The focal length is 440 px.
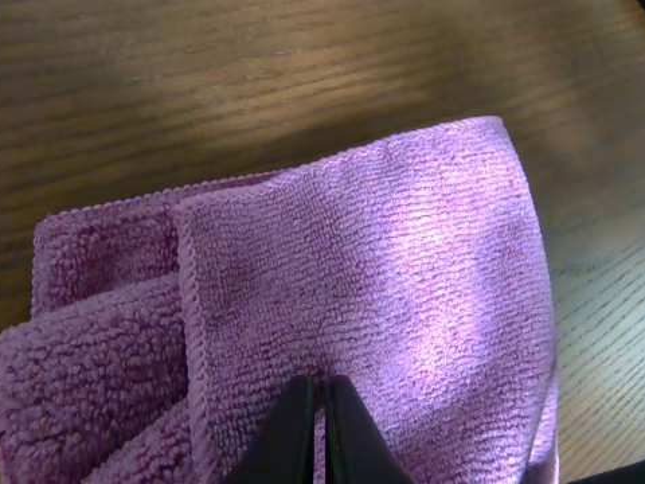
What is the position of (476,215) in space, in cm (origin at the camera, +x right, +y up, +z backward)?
(4.5, 0.8, -13.0)

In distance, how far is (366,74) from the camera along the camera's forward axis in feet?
0.566

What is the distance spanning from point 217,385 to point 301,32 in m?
0.132

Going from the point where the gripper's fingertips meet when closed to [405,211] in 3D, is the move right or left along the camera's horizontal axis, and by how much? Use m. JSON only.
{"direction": "right", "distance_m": 0.025}

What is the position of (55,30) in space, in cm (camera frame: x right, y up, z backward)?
(-8.2, 6.5, -13.2)

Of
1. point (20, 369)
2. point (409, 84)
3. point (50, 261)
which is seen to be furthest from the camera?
point (409, 84)

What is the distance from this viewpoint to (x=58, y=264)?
4.45 inches

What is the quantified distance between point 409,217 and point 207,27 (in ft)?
0.321

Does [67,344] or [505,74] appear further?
[505,74]

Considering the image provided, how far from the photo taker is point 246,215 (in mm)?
112

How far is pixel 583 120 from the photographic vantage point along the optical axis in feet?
0.713

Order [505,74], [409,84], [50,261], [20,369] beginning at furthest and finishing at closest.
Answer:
[505,74] → [409,84] → [50,261] → [20,369]

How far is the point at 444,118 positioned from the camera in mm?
184

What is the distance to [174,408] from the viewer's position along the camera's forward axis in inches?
3.74

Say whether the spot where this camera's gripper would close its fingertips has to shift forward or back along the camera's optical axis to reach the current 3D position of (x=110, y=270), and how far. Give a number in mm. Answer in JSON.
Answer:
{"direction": "forward", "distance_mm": 23}

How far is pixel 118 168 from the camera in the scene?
5.22 inches

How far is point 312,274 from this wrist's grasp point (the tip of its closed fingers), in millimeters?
29

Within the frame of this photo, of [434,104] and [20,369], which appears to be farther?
[434,104]

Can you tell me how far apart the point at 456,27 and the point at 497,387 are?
15.7 cm

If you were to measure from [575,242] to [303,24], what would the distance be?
153 mm

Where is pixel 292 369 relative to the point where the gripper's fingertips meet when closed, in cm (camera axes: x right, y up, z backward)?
(-0.5, 0.5, -0.3)

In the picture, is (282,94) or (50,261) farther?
(282,94)

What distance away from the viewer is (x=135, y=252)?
120 millimetres

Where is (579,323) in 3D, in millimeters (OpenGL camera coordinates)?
(114, -36, -194)

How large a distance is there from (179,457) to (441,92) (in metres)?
0.166

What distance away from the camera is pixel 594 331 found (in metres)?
0.196
